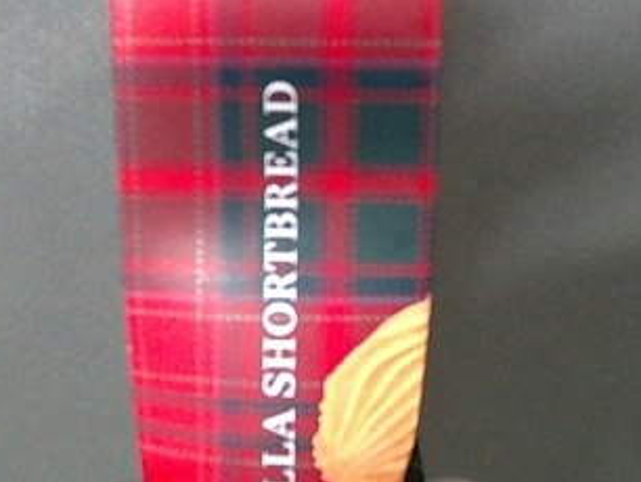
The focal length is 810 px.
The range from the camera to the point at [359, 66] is 9.4 cm.
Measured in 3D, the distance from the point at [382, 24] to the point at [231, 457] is 5.9 cm.
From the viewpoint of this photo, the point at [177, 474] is 11.2 cm away.
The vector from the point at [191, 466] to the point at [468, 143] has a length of 11.3 cm.
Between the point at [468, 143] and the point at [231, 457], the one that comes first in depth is the point at [231, 457].
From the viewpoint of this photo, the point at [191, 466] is 11.1 cm away.
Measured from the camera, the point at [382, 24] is 9.3 cm away.
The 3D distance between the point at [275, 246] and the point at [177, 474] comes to 3.5 cm.
